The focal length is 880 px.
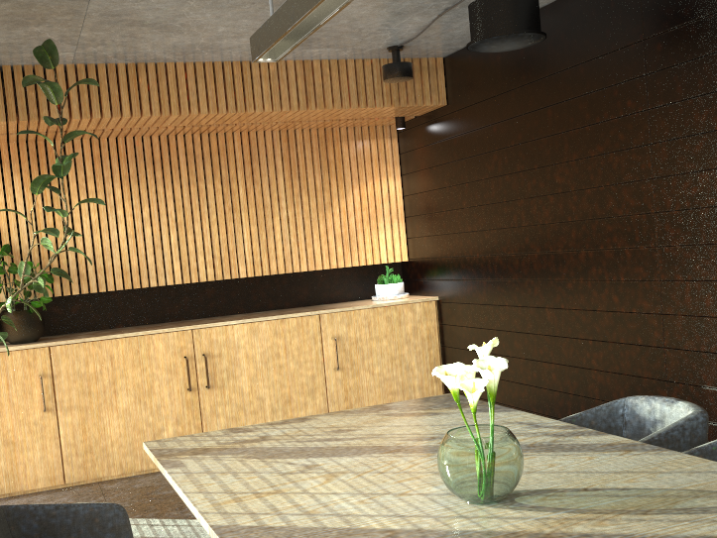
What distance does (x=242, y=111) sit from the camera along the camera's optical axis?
24.6 ft

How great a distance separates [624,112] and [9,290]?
524cm

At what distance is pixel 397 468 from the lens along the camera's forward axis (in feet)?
11.6

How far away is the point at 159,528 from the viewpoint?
6.05 m

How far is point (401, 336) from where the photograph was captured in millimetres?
8606

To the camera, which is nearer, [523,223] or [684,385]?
[684,385]

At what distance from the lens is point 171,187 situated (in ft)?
27.5

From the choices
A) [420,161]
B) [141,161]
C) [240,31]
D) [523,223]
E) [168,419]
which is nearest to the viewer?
[240,31]

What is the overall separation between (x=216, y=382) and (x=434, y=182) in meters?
2.84

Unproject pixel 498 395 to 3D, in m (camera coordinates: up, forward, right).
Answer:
(-1.13, 7.83, 1.24)

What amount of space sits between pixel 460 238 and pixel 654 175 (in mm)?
2656

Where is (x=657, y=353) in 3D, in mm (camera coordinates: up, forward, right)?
(-558, 5861, 1966)

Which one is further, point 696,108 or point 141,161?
point 141,161

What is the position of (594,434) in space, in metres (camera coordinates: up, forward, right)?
(-0.72, 3.85, 1.03)

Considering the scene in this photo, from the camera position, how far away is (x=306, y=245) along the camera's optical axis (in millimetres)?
8895

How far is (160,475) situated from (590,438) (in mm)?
4831

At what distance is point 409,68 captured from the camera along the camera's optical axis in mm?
7497

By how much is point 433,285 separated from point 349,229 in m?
1.05

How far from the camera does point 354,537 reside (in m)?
2.74

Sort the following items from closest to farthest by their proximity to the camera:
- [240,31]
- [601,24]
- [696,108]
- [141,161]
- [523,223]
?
[696,108] → [601,24] → [240,31] → [523,223] → [141,161]

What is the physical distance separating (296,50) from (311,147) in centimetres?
175

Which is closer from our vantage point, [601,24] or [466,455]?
[466,455]

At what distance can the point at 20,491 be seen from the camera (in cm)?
731
